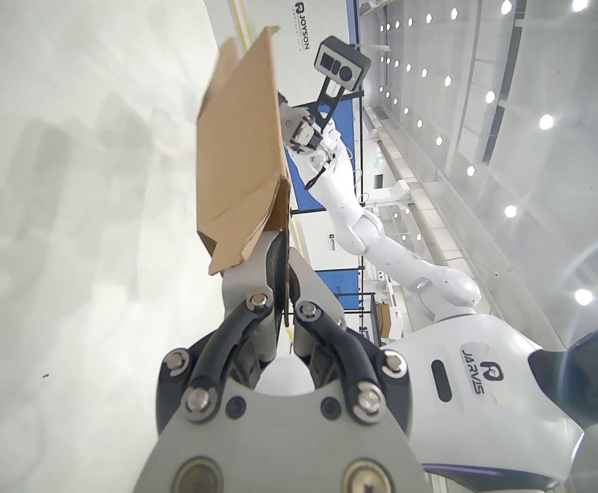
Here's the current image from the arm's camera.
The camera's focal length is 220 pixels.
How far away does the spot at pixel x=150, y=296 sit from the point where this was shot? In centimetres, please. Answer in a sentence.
The distance from the camera to the spot at pixel x=150, y=296 is 27.7 cm.
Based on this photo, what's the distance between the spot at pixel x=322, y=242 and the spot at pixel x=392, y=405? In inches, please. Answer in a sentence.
The distance from the spot at pixel x=322, y=242 to the spot at pixel x=392, y=405 is 159.6 in.
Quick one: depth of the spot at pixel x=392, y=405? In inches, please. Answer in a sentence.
From the viewpoint of this photo, the spot at pixel x=392, y=405 is 2.4 in away.
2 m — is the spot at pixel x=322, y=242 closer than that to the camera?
No.
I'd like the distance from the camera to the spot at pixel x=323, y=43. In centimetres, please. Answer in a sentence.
The spot at pixel x=323, y=43 sits 26.9 cm from the camera.
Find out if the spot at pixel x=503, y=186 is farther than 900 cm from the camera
No.
